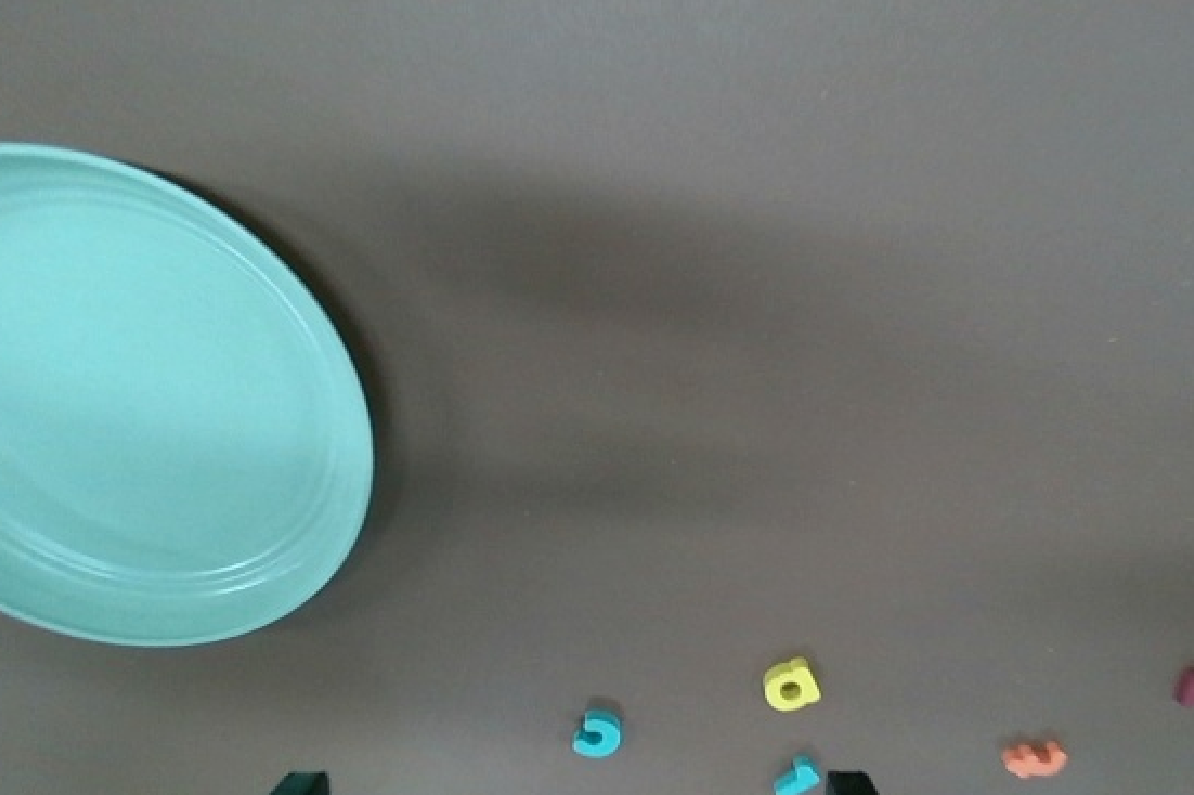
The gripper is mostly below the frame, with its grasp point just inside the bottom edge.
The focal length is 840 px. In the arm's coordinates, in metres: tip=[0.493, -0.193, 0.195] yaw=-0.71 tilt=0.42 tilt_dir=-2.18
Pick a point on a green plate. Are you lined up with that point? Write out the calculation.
Green plate: at (152, 425)
Where the gripper would land: (581, 390)
Offset right in the picture ≈ -0.169 m
Offset up in the picture ≈ -0.006 m
Picture right, in the arm's axes = (cos(yaw), sin(yaw)) = (cos(-0.71), sin(-0.71)) = (0.758, -0.652)
Picture up, in the arm's axes = (-sin(yaw), cos(yaw)) = (0.652, 0.758)
Move = offset right × picture right + offset up × picture up = -0.169 × (0.758, -0.652) + (-0.006) × (0.652, 0.758) = (-0.132, 0.106) m
Goal = tip + move = (0.493, -0.193) + (-0.132, 0.106) = (0.361, -0.087) m
Distance to move = √((-0.132)² + 0.106²) = 0.169 m
Lined up (within 0.02 m)? 0.169 ≥ 0.02, so no
